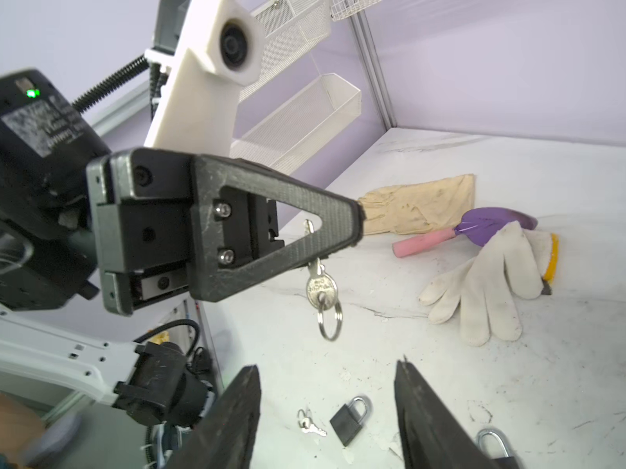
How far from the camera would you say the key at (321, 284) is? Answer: about 122 mm
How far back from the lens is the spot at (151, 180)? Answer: about 111 mm
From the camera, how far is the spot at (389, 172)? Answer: about 642 mm
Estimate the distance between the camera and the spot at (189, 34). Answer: about 122 mm
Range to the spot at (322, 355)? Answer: about 414 mm
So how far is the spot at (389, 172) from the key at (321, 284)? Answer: about 578 mm
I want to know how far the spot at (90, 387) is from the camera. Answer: about 344 mm
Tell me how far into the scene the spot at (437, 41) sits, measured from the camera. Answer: about 546 mm
